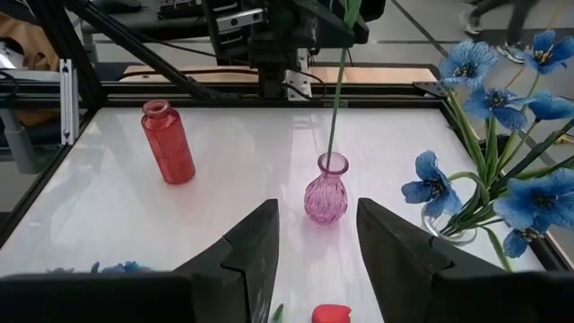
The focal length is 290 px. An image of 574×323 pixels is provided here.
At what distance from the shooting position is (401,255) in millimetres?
70

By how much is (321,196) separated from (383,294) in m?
0.302

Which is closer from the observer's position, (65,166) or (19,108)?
(65,166)

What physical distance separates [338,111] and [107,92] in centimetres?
49.0

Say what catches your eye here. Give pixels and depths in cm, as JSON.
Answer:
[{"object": "pink vase", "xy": [326, 195], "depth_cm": 38.0}]

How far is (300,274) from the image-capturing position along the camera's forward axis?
370mm

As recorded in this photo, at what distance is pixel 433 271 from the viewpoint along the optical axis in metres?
0.058

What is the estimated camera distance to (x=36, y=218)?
1.354ft

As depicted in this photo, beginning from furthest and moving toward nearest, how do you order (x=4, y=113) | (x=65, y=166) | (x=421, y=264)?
1. (x=4, y=113)
2. (x=65, y=166)
3. (x=421, y=264)

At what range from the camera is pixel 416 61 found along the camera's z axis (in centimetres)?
267.5

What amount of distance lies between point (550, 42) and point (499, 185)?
0.100m

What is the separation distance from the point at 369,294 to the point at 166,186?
33.8 cm

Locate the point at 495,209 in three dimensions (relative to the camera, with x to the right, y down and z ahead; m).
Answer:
(0.101, 0.023, 0.141)

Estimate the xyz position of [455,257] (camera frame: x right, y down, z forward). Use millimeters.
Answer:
(37, 21, 64)

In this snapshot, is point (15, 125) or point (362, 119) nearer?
point (362, 119)

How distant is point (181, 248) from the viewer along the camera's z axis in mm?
390

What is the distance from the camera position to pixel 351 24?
240 mm

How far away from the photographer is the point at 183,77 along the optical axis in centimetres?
56.5
